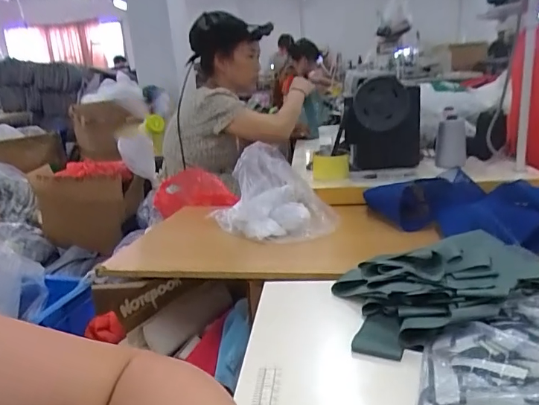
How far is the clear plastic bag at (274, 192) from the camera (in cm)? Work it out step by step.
Edge pixels: (247, 146), (326, 234)
Actual span ≈ 19.6 cm
Span in the image = √((326 − 247)² + (234 − 146)²) = 118 px
Focal length ≈ 450 px
Depth = focal length × actual span ÷ span in the image = 450 × 19.6 ÷ 118 = 74.7 cm
